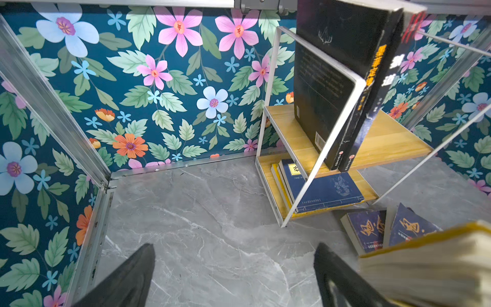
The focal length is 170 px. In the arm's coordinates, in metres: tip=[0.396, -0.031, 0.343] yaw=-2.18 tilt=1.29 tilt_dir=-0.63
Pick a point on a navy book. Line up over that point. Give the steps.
Navy book: pixel (333, 191)
Going straight down, the gripper lands: below the picture
Error right in the picture: about 0.266 m
Error up in the picture: about 0.221 m
Picture right, in the arm's axes = (cos(yaw), sin(yaw)) = (cos(-2.18), sin(-2.18)) = (-0.572, -0.820)
Picture up, in the arm's axes = (-sin(yaw), cos(yaw)) = (0.820, -0.572)
Move = error right * picture right + error up * picture up = 0.266 * (-0.572, -0.820) + 0.221 * (0.820, -0.572) = (0.029, -0.345) m
Target = tip + move = (0.396, -0.031) + (0.029, -0.345) = (0.425, -0.376) m
Length of the move = sqrt(0.029^2 + (-0.345)^2) = 0.346 m
Lined up before moving (within 0.02 m)? 0.346 >= 0.02, so no
